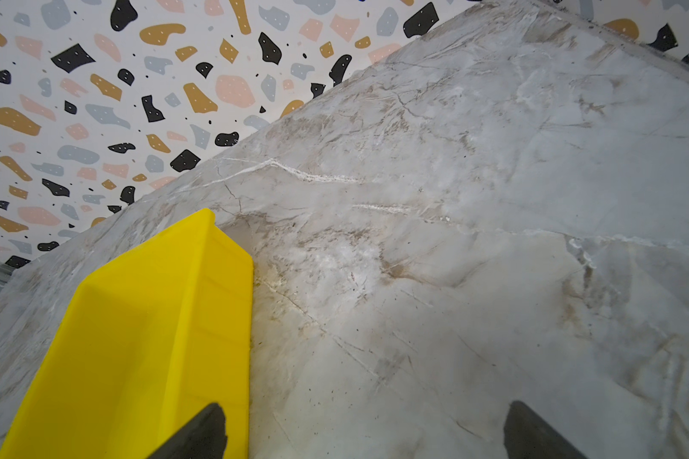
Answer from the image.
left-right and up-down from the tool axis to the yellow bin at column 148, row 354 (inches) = 9 left, then 6 down
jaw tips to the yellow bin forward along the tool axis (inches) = 7
